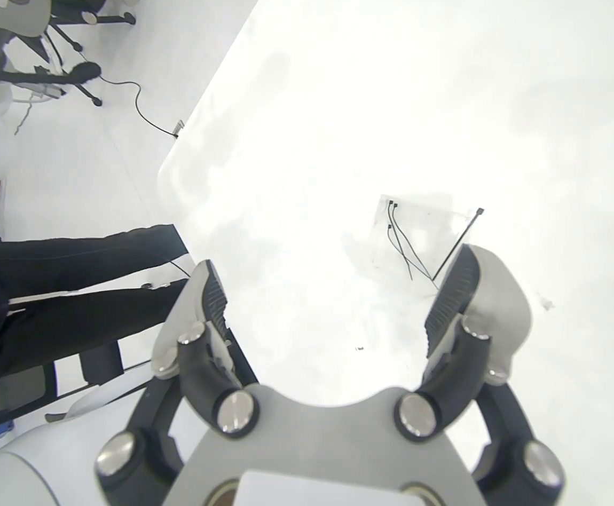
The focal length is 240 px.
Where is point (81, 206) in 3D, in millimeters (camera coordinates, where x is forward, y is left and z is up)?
(2249, 1934, 411)

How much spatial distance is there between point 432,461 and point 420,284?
239 millimetres

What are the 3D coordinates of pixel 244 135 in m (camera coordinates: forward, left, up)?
(0.371, 0.094, 0.183)

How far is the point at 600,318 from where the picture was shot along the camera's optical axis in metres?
0.189

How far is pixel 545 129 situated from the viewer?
0.191m

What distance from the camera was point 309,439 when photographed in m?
0.055

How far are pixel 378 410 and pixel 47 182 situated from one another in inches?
140.69

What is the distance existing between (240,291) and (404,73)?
0.381m

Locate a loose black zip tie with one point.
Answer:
[457, 244]

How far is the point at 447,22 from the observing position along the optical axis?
218 mm

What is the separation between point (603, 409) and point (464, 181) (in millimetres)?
243

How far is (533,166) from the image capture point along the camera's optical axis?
199 mm

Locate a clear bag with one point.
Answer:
(420, 232)

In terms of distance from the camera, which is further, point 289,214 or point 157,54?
point 157,54

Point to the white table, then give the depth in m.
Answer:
(339, 114), 0.288 m

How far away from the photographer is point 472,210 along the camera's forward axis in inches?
8.99

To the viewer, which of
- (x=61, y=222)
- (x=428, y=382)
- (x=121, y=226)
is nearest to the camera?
(x=428, y=382)

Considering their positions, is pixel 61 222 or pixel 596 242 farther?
pixel 61 222

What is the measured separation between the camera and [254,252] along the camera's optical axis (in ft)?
1.282

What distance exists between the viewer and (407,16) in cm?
23.6
